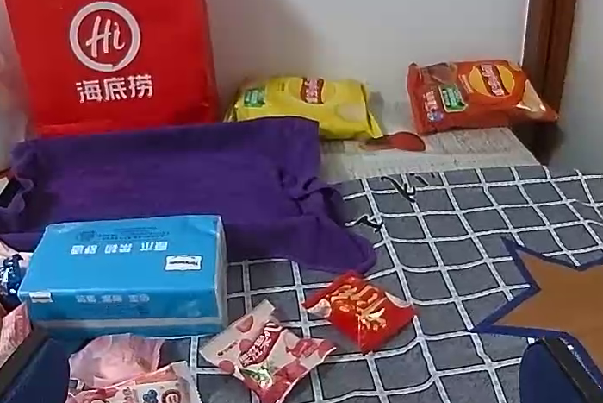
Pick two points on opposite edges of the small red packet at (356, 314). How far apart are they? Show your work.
Physical span ≈ 4.4 cm
Opposite edges: (342, 334), (378, 286)
Span in the image = sqrt((378 - 342)^2 + (334 - 286)^2) = 60 px
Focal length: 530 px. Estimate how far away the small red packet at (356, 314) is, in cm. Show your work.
Depth = focal length * physical span / span in the image = 530 * 4.4 / 60 = 38.9 cm
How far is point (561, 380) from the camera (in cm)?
8.5
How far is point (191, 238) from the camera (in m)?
0.397
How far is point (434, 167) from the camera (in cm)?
58.6
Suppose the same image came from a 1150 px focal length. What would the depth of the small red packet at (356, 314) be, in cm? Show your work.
Depth = focal length * physical span / span in the image = 1150 * 4.4 / 60 = 84.3 cm
